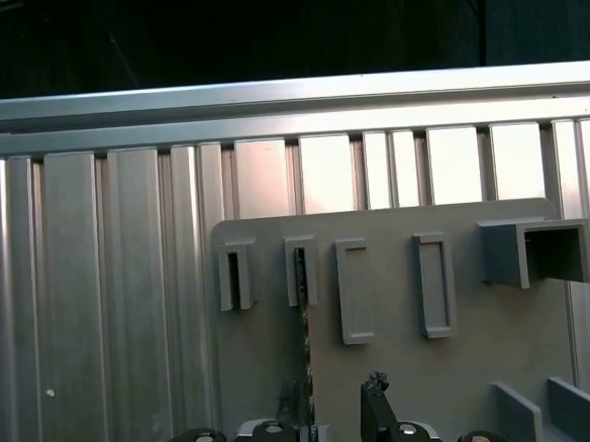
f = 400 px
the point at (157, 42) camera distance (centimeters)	107.0
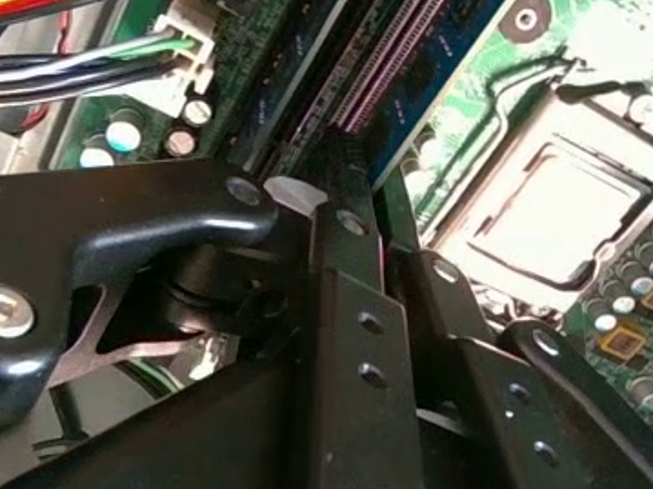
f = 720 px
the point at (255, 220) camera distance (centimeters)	11.6
